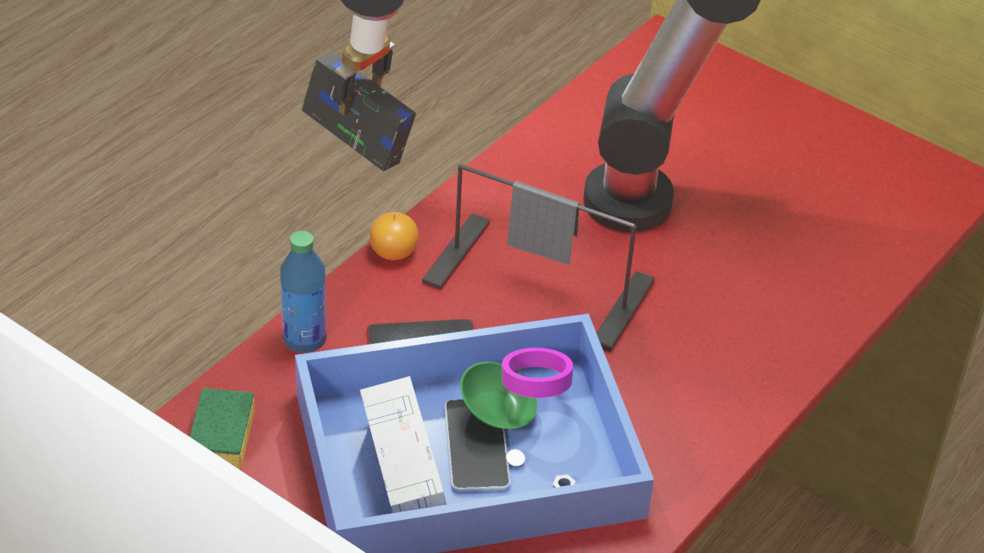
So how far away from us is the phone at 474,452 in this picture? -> 8.4 feet
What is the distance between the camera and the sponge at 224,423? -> 8.3 feet
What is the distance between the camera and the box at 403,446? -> 8.1 feet
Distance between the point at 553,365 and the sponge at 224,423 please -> 1.5 feet
